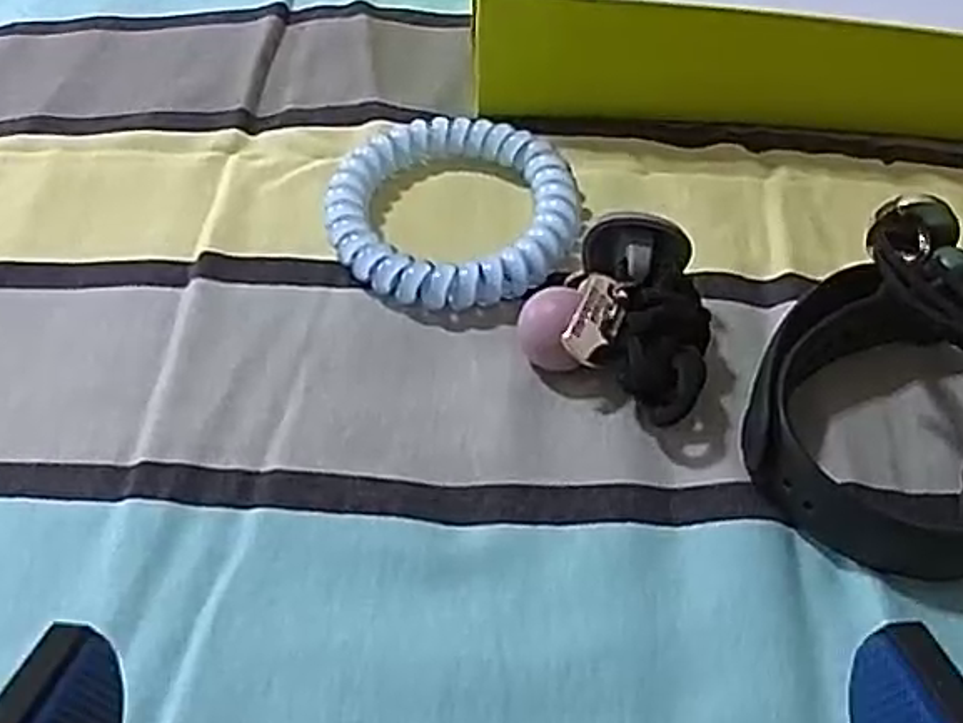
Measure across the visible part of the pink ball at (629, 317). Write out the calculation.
Actual size ≈ 3.1 cm
Endpoints: (603, 371), (676, 224)
Size in the image = √((676 - 603)² + (371 - 224)²) = 164 px
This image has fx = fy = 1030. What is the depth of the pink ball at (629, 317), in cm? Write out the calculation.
Depth = focal length · actual size / size in the image = 1030 · 3.1 / 164 = 19.5 cm
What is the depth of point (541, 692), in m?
0.146
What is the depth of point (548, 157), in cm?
21.9
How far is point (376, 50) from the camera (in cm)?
25.8
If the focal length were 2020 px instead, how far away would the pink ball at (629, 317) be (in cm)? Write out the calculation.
Depth = focal length · actual size / size in the image = 2020 · 3.1 / 164 = 38.2 cm
